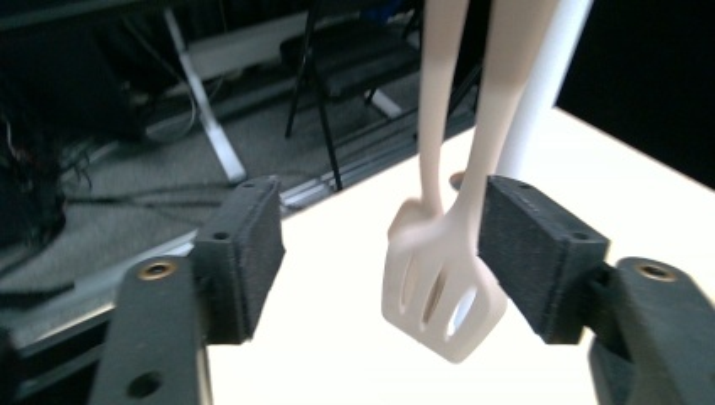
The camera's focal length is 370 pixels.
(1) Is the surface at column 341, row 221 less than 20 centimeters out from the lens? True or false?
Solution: False
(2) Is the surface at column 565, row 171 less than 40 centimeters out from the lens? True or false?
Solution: False
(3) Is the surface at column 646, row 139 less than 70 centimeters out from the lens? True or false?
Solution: False
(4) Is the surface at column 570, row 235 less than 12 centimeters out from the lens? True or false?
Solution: True
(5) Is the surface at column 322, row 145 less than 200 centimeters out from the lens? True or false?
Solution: True
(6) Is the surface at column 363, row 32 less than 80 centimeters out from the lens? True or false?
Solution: False
